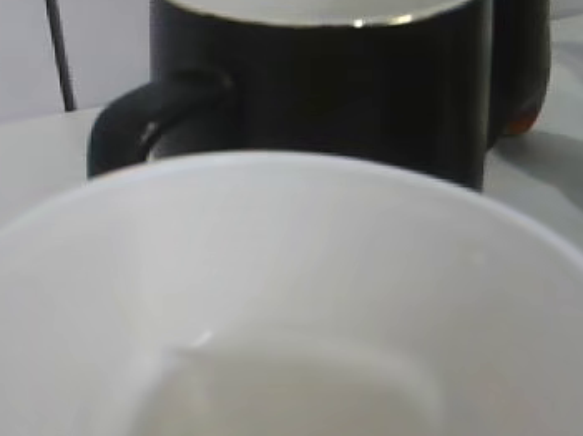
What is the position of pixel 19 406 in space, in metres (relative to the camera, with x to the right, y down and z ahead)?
(-0.030, 0.021, 0.088)

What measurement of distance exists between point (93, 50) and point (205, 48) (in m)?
0.170

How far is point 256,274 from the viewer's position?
11.0cm

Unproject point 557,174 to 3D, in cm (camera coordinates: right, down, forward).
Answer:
(9.2, -1.5, 28.7)

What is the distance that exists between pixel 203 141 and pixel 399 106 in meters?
0.042

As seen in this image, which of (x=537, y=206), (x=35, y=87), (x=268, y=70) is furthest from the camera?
(x=35, y=87)

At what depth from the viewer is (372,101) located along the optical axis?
16.9cm

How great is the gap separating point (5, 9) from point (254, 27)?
0.579 ft

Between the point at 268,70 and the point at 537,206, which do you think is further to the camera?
the point at 537,206

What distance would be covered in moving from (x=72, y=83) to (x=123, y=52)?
0.024 m

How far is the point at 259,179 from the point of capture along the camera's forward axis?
4.24 inches

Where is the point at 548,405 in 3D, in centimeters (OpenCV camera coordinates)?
(2.9, 2.1, 9.3)

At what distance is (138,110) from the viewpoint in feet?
0.529

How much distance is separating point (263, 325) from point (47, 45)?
0.785 ft

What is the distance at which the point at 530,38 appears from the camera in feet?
0.914

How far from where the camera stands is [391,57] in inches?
6.54

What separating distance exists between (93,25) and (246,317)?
23.9 centimetres

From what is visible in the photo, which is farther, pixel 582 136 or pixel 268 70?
pixel 582 136

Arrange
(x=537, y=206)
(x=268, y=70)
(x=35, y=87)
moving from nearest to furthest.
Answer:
1. (x=268, y=70)
2. (x=537, y=206)
3. (x=35, y=87)

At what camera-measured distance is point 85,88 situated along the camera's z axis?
0.332 m

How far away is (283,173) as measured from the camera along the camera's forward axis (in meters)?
0.108

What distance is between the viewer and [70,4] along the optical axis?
1.028ft

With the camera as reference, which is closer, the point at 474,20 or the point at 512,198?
the point at 474,20
